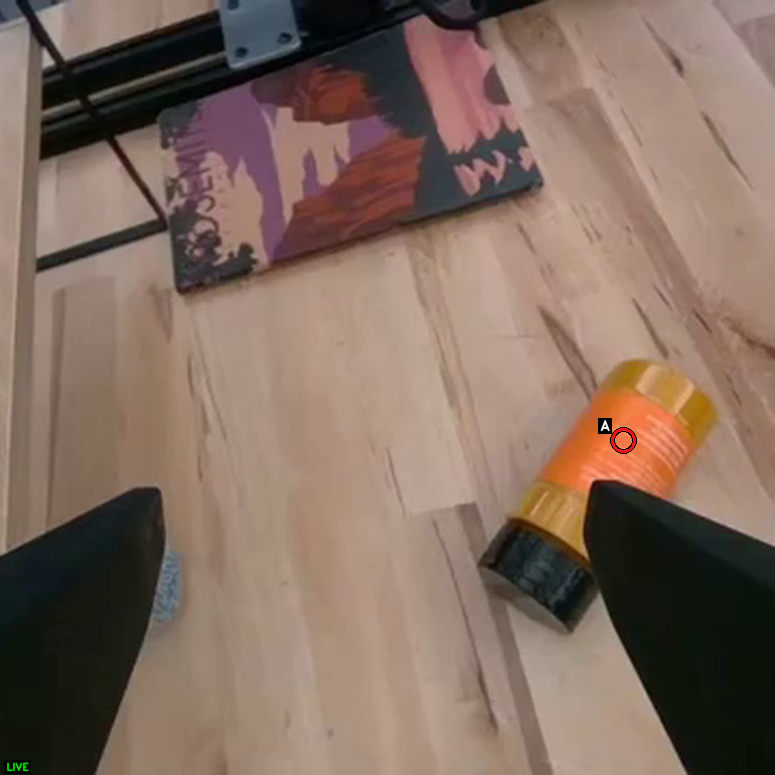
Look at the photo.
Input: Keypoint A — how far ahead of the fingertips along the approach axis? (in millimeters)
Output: 154 mm more.
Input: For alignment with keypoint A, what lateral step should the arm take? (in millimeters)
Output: Maybe 107 mm right.
